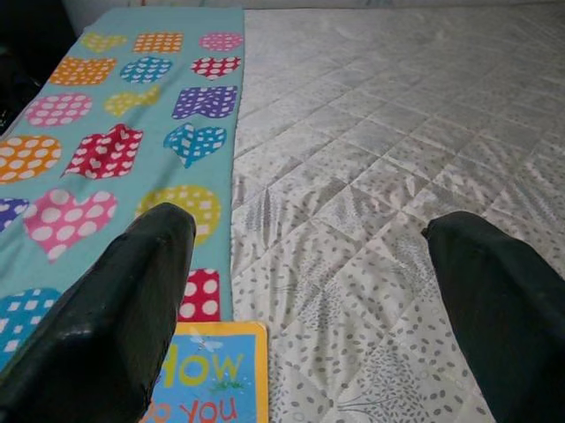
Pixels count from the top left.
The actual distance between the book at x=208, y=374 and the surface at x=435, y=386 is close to 0.238 m.
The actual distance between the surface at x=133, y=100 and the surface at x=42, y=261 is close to 0.424 m.
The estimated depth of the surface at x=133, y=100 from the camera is 0.781 m.
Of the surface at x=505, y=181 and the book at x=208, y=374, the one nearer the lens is the book at x=208, y=374.
